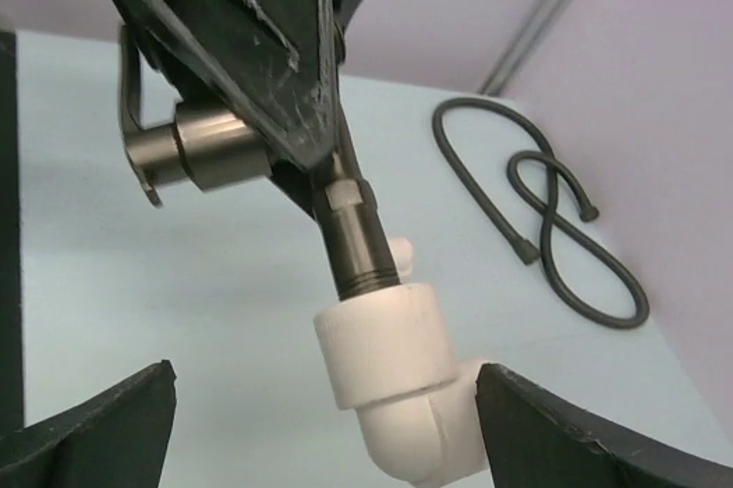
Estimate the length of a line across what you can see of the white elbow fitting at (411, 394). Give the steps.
Actual size ≈ 5.5 cm
Opposite edges: (382, 291), (438, 485)
Apparent size = √((438 - 382)² + (485 - 291)²) = 202 px
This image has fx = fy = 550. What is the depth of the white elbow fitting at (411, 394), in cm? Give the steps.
Distance from the camera = focal length · actual size / apparent size = 550 · 5.5 / 202 = 15.0 cm
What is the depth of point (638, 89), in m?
0.681
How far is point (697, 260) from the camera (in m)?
0.628
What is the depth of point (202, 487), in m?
0.385
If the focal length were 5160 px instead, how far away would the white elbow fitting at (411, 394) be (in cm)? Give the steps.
Distance from the camera = focal length · actual size / apparent size = 5160 · 5.5 / 202 = 140.5 cm
